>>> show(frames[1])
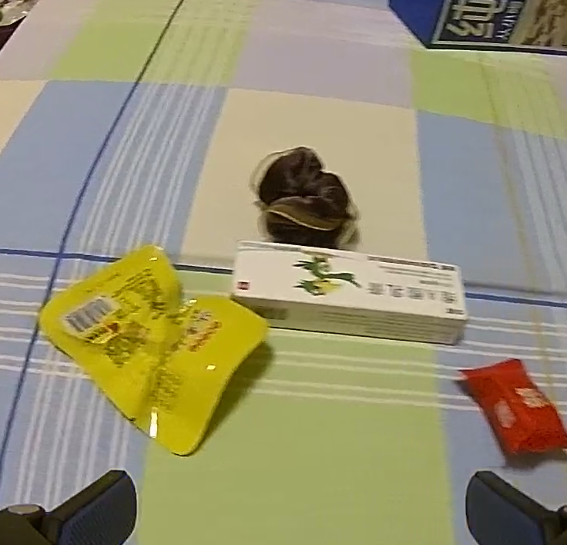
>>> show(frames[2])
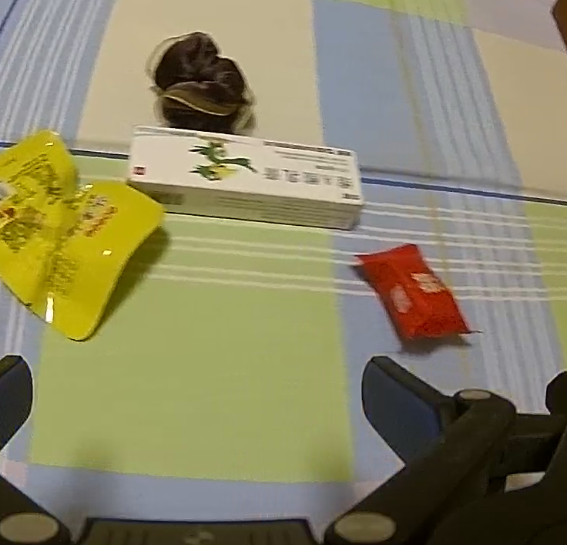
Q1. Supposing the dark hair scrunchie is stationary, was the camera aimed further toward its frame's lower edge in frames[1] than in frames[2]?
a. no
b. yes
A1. a

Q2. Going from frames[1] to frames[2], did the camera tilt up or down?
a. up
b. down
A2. b

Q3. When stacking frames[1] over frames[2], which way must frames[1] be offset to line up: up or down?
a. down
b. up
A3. b

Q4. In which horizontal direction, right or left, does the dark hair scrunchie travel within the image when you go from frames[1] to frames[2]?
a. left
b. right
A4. a

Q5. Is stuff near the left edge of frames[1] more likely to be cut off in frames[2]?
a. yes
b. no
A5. a

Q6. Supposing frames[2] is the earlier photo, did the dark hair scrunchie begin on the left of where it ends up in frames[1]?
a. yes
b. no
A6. a

